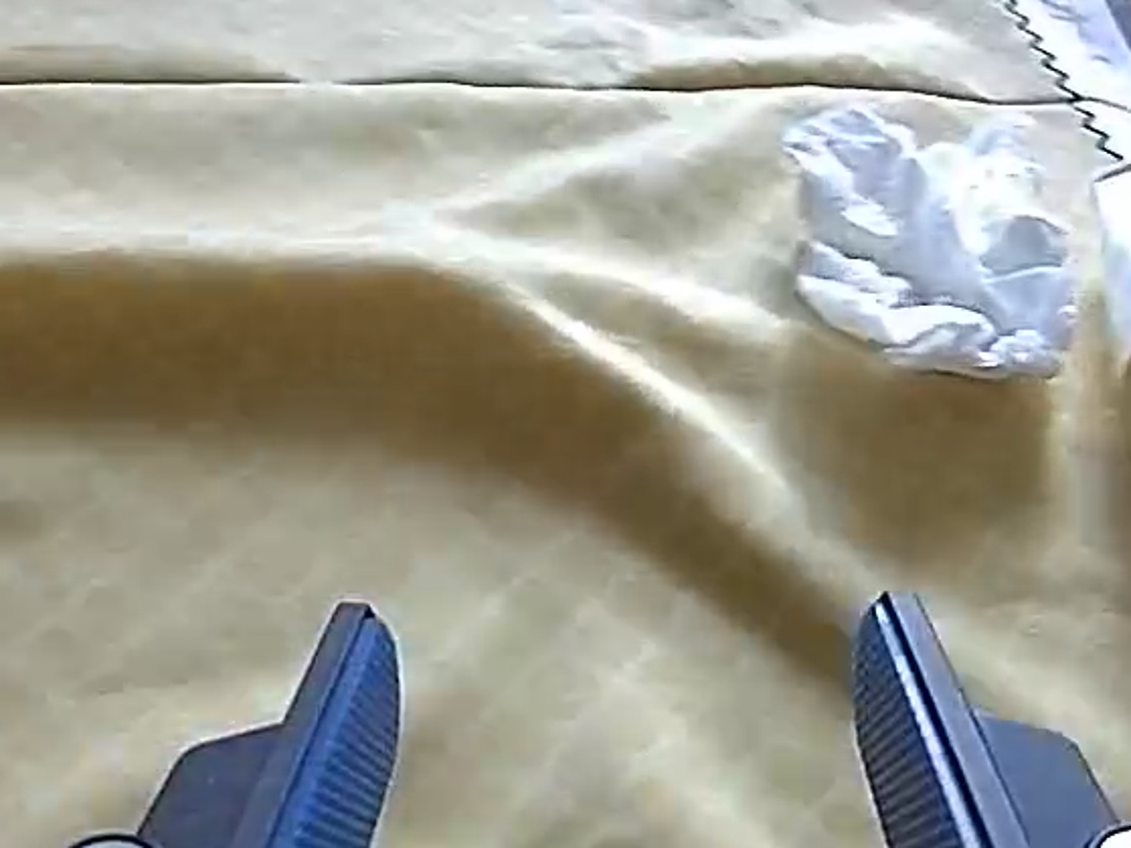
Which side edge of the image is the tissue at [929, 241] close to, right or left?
right
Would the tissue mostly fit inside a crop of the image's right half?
yes
